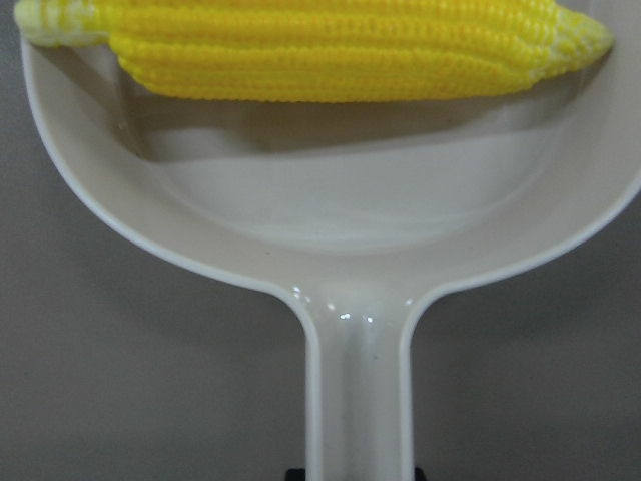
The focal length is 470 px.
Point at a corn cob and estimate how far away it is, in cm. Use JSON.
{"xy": [321, 49], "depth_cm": 14.9}
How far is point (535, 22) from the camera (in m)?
0.158
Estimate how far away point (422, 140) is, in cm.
19.5
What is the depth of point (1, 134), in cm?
20.0
